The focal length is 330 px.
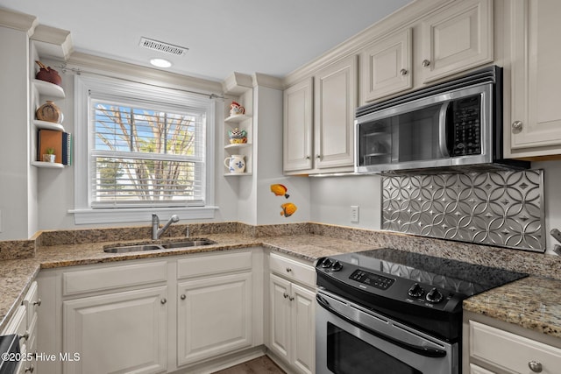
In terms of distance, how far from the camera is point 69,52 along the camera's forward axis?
2268mm

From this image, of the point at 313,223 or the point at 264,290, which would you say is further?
the point at 313,223

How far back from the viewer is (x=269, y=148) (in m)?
2.81

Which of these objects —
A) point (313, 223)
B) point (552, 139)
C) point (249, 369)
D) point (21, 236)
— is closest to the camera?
point (552, 139)

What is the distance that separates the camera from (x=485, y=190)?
67.9 inches

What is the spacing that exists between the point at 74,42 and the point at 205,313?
2011 millimetres

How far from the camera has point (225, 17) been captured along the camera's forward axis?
1860 mm

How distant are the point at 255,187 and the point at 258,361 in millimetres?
1326

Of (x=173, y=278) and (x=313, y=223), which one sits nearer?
(x=173, y=278)

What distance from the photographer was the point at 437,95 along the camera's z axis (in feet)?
5.14

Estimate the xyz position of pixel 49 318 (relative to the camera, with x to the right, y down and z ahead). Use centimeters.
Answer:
(-124, 71, 176)

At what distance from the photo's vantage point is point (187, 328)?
2162mm

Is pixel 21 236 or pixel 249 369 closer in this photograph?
pixel 21 236

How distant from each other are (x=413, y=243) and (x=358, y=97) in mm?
997

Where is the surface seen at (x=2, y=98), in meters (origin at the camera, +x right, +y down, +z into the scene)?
(-1.56, -0.50, 1.84)

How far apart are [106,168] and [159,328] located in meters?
1.29

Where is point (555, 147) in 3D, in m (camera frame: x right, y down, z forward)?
(1.06, -0.15, 1.27)

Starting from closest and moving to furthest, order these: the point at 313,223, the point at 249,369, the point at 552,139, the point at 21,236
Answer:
1. the point at 552,139
2. the point at 21,236
3. the point at 249,369
4. the point at 313,223

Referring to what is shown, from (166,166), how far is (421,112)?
206 centimetres

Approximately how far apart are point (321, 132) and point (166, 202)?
56.2 inches

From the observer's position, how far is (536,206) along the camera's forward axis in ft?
5.05

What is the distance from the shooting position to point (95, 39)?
2.13 meters

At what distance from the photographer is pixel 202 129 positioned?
9.68 ft
